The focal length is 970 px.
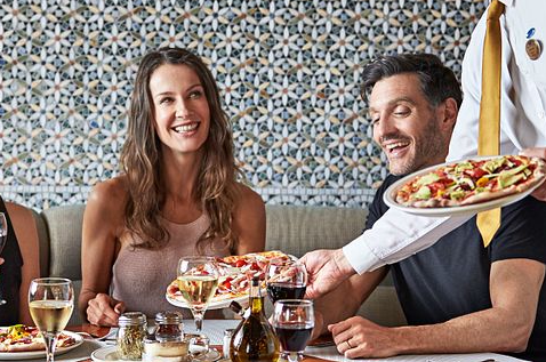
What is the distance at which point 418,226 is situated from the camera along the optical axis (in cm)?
258

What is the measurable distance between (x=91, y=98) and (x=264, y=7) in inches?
32.8

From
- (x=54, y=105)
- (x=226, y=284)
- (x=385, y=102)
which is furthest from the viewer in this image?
(x=54, y=105)

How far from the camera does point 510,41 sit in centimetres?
242

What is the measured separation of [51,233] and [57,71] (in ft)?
2.37

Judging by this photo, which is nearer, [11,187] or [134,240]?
[134,240]

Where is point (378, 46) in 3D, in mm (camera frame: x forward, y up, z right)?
(4145, 571, 447)

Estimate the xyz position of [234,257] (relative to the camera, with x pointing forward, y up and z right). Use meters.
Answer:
(2.85, -0.22, -0.11)

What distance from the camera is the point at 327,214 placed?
397 cm

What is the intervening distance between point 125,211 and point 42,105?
3.39 ft

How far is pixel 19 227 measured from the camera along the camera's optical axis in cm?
304

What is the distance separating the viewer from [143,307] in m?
3.20

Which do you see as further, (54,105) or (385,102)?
(54,105)

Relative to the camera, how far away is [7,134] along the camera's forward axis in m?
4.13

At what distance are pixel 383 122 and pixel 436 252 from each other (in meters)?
0.50

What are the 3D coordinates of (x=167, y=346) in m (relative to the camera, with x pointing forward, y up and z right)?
(2.15, -0.37, -0.23)

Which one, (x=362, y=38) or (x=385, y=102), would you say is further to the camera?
(x=362, y=38)

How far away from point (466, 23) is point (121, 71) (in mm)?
1478

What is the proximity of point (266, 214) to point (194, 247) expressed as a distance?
758 millimetres

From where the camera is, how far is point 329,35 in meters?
4.15

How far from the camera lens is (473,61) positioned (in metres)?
2.58

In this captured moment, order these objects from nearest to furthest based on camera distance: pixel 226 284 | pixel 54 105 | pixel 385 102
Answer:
pixel 226 284, pixel 385 102, pixel 54 105

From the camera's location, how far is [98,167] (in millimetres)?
4164
